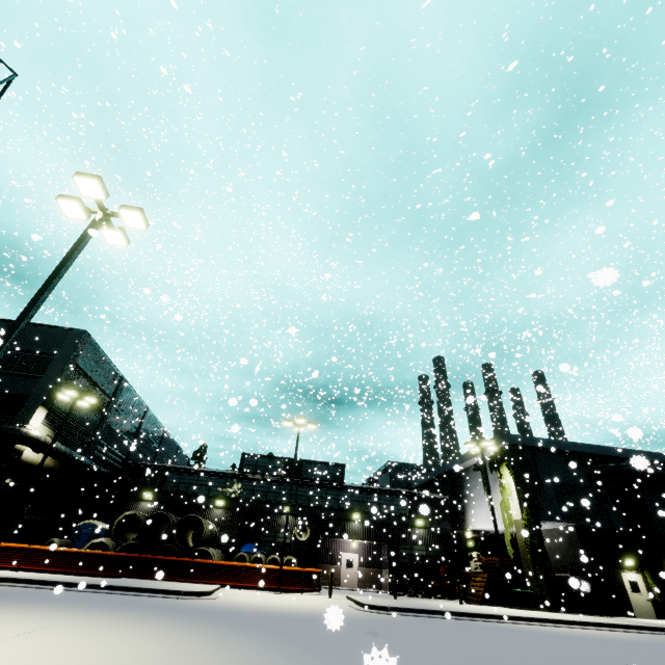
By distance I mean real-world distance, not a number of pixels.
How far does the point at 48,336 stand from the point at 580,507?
41.9 metres

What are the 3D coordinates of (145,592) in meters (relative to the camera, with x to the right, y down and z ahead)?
(-8.20, 11.45, 14.62)

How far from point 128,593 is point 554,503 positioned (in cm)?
2695

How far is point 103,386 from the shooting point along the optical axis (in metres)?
29.5

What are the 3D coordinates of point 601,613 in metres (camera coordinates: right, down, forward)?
(16.61, 17.38, 20.56)

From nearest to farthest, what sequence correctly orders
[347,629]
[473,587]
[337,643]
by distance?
[337,643], [347,629], [473,587]

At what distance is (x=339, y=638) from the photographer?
9.28 meters

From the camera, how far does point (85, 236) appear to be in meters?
9.49

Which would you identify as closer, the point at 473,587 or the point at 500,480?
the point at 473,587

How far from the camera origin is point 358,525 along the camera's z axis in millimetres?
29672

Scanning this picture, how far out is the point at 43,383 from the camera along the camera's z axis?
75.6ft

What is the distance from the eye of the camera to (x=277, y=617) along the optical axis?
1180 centimetres

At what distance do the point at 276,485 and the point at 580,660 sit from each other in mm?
25068

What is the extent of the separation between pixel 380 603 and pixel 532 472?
15620mm

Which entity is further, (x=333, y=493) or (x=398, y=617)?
(x=333, y=493)

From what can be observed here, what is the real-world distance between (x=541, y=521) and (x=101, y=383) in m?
36.4

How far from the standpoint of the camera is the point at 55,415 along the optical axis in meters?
24.1

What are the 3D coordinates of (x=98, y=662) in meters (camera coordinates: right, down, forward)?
(-4.02, 5.66, 5.70)

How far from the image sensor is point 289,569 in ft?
65.8

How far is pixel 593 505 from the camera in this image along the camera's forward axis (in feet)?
81.4

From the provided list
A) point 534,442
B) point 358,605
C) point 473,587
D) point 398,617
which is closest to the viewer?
point 398,617

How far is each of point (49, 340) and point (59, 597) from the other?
1958 centimetres

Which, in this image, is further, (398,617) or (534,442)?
(534,442)
